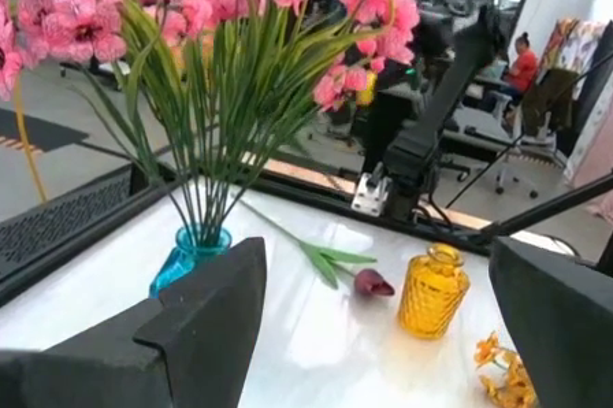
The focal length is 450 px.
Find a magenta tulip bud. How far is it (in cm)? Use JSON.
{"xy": [368, 284], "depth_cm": 55.1}
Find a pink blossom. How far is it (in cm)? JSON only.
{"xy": [82, 37], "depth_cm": 22.3}
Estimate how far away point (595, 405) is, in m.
0.070
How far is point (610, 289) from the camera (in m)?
0.075
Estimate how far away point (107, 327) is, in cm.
6.5
